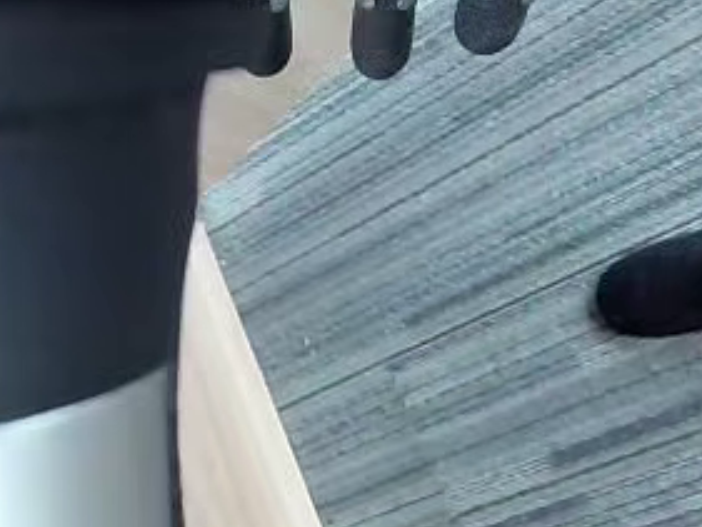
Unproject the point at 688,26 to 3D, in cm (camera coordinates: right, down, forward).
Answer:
(24.5, -17.4, 57.4)

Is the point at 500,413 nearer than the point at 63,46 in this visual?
No

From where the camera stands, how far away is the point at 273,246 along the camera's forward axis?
694mm

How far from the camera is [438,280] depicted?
0.636 meters

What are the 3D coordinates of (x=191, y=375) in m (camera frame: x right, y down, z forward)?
(-0.141, 0.100, 0.649)

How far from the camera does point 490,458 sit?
0.616 metres

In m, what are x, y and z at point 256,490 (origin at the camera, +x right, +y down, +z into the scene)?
(-0.080, 0.189, 0.622)

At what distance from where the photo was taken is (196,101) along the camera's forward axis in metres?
0.060

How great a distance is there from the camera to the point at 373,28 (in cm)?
18.5

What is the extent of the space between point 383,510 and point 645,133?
1.204ft

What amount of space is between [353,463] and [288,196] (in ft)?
0.804

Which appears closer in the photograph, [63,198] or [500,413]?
[63,198]

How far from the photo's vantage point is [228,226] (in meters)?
0.712

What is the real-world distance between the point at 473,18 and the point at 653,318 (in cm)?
44.0

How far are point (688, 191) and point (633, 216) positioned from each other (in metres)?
0.040

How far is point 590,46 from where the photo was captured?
597 mm

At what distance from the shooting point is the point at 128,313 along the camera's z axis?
0.189 feet

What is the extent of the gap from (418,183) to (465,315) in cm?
11.8

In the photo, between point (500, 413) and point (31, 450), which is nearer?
point (31, 450)

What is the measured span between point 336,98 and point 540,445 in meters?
0.339

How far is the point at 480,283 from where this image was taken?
0.622 meters
